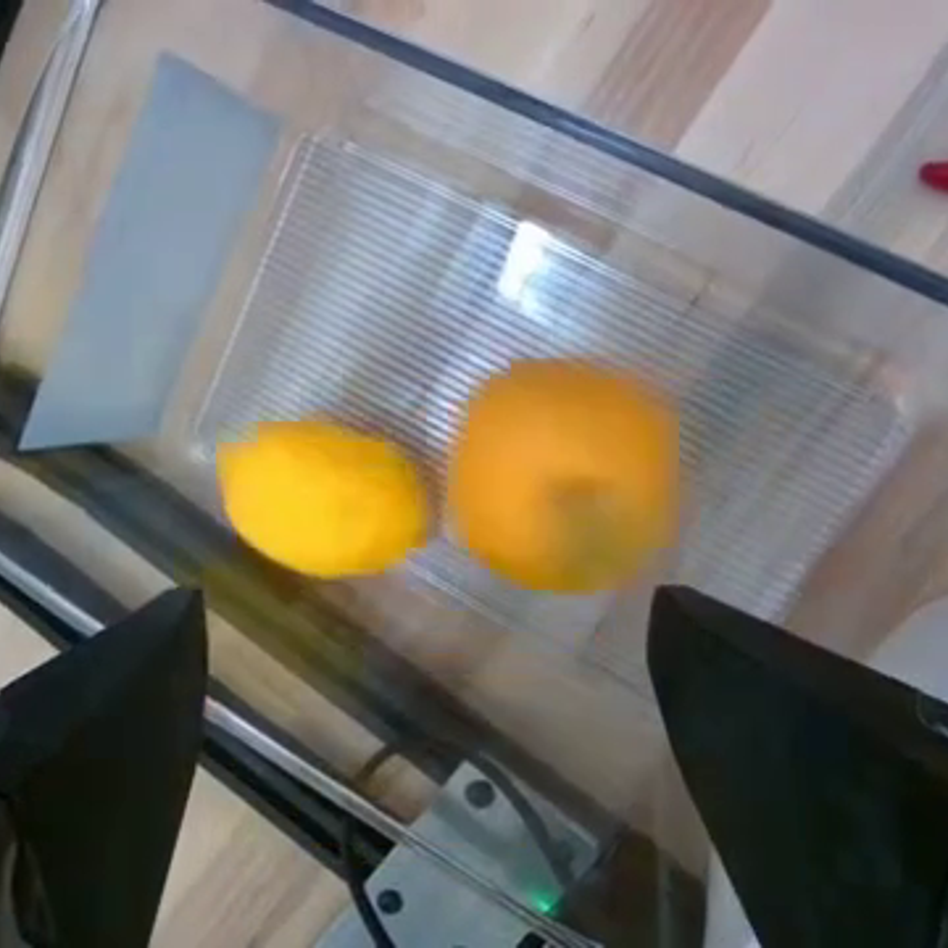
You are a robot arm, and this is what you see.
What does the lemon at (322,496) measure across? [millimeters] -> Around 63 mm, I'd say.
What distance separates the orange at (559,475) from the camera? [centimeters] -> Roughly 21.3 cm from the viewpoint.
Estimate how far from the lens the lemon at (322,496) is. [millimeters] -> Maybe 254 mm.
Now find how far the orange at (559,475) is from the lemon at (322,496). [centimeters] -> 7.3 cm
